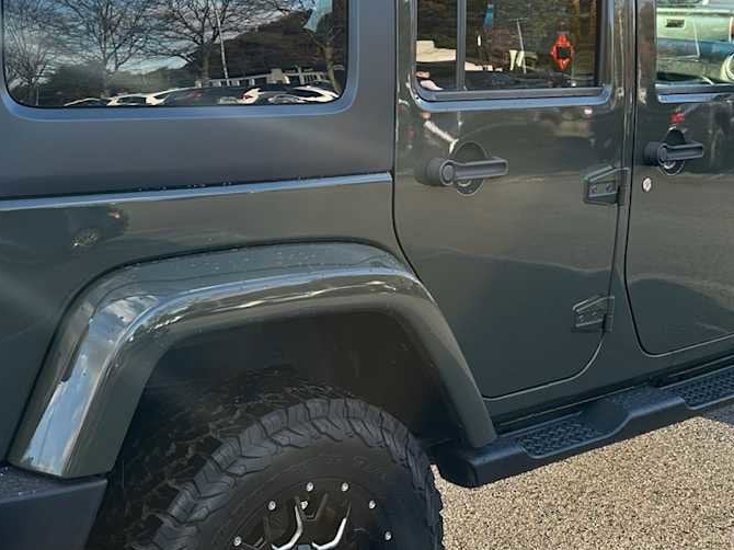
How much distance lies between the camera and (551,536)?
3.96m

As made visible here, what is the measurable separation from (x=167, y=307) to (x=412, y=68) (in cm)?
94

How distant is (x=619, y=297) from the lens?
11.6 feet

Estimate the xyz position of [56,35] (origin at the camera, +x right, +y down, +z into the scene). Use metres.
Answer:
(-0.58, -0.44, 2.27)

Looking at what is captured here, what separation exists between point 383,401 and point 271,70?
0.90 m

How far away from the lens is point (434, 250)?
2965mm

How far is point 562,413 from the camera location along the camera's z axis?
11.6 ft

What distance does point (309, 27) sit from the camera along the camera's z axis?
2.69 metres

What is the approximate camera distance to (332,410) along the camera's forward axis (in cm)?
257

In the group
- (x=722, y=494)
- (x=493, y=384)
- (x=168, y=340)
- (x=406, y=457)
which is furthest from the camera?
(x=722, y=494)

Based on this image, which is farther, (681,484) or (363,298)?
(681,484)

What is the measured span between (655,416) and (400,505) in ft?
3.71

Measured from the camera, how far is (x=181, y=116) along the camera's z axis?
2.44m

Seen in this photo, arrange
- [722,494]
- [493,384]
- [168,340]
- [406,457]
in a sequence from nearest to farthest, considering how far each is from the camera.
1. [168,340]
2. [406,457]
3. [493,384]
4. [722,494]

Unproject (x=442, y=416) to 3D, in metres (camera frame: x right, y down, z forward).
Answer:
(0.18, 0.35, 3.09)

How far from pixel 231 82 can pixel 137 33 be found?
0.81ft

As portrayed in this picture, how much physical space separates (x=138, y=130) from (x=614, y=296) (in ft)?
5.36

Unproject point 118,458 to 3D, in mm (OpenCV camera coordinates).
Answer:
(-501, 370, 2462)

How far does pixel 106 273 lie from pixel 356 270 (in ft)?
1.78

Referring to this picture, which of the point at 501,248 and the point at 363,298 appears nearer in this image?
the point at 363,298

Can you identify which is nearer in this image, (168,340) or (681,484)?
(168,340)

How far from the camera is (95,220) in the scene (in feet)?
7.57

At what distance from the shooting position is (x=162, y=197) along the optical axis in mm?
2407
